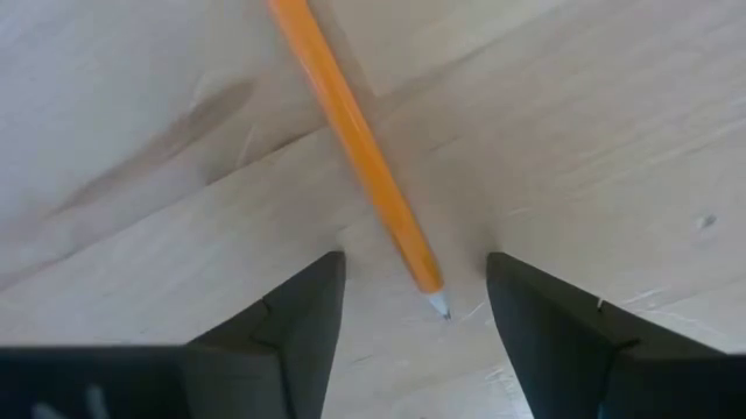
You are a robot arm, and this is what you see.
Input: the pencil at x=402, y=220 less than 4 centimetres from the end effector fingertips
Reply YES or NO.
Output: YES
